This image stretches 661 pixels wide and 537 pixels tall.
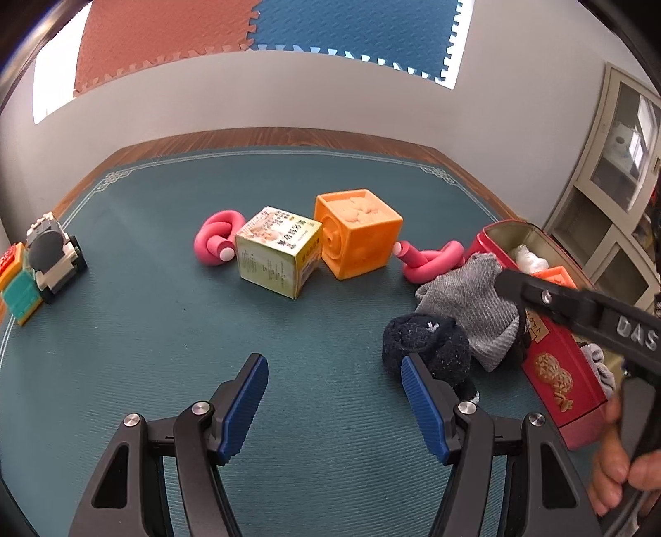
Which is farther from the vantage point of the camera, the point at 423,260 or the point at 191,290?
the point at 423,260

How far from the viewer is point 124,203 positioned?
0.25m

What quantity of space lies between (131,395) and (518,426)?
20.6 cm

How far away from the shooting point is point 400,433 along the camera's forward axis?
0.445 ft

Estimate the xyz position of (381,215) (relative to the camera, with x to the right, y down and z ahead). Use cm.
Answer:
(3.8, -6.0, 19.5)

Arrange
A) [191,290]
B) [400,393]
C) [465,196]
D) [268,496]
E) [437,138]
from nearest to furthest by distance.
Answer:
[268,496], [400,393], [191,290], [465,196], [437,138]

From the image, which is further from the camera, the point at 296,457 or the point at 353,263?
the point at 353,263

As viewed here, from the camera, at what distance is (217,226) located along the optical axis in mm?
200

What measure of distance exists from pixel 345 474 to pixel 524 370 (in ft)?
0.59

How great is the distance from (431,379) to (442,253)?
0.460ft

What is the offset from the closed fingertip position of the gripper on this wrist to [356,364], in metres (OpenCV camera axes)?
(0.015, 0.014, 0.034)

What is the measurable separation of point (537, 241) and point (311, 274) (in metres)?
0.33

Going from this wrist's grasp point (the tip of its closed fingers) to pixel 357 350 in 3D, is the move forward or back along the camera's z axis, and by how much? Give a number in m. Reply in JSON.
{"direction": "forward", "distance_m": 0.041}

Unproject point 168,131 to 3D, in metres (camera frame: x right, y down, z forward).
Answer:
(-0.444, -0.430, 0.475)

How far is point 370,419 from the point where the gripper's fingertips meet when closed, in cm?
5.0

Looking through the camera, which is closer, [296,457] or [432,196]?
[296,457]

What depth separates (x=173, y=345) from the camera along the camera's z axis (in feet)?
0.49

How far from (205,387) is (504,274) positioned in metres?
0.19

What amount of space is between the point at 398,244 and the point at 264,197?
18.3 centimetres

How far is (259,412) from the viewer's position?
133 mm

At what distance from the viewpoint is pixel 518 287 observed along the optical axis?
0.373 ft

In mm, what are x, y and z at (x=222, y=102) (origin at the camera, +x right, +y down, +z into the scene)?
(-284, -481, 471)

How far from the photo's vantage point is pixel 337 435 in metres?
0.13

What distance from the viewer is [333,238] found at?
19.8 cm

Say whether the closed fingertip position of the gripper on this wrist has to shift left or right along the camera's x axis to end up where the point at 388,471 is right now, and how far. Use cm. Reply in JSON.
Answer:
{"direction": "right", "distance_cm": 3.2}

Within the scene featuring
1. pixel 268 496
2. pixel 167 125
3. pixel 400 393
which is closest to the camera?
pixel 268 496

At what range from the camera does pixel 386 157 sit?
474mm
